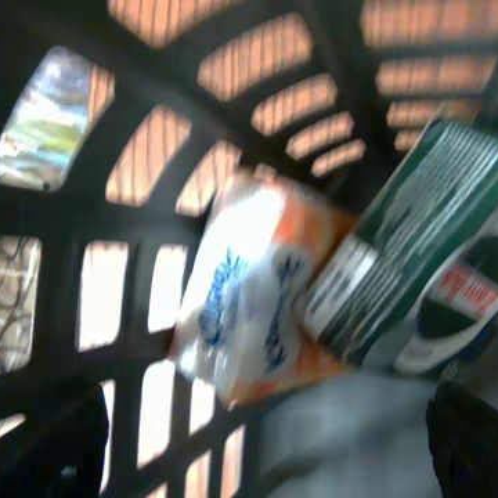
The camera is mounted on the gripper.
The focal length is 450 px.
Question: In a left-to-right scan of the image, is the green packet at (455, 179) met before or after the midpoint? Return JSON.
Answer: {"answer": "after"}

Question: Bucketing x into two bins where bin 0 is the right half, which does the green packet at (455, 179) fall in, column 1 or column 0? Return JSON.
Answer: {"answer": "column 0"}

